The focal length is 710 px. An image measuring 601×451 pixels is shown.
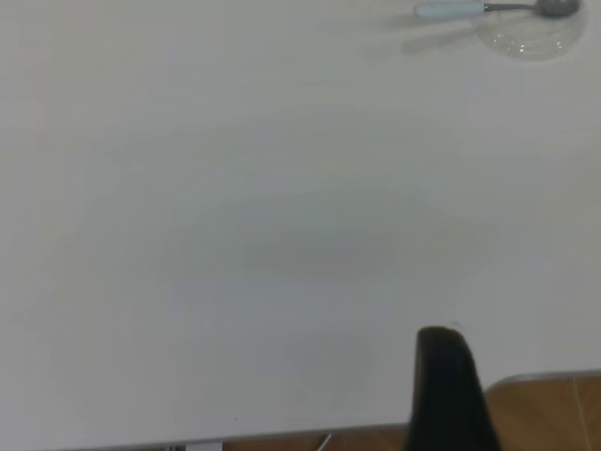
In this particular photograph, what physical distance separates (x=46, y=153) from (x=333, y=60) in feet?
0.753

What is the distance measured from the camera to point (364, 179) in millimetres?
522

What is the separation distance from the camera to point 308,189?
0.520m

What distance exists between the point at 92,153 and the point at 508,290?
0.315 m

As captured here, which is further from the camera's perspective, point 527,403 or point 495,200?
point 527,403

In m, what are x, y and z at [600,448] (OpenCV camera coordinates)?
(0.519, 0.386, 1.241)

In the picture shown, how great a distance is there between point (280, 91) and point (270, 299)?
169 millimetres

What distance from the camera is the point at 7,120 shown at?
1.815ft

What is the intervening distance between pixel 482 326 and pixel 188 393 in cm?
19.7

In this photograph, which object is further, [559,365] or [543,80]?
[543,80]

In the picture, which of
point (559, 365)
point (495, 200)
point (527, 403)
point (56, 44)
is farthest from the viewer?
point (527, 403)

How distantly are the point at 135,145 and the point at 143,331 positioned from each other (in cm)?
14.4

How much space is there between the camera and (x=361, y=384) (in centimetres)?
46.2

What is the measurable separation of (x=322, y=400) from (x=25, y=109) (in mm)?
316

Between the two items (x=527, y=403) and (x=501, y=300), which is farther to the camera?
(x=527, y=403)

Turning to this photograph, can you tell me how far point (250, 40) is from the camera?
577 mm

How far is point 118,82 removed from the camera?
1.851 ft

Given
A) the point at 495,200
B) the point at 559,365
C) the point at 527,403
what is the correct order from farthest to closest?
1. the point at 527,403
2. the point at 495,200
3. the point at 559,365

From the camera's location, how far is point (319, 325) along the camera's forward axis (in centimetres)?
47.9

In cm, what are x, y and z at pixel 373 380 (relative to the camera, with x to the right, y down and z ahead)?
(4.7, 10.0, 46.3)

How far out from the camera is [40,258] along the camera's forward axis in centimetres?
50.6

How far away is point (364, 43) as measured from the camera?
1.875ft

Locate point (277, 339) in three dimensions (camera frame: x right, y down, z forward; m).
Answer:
(-0.015, 0.076, 0.476)
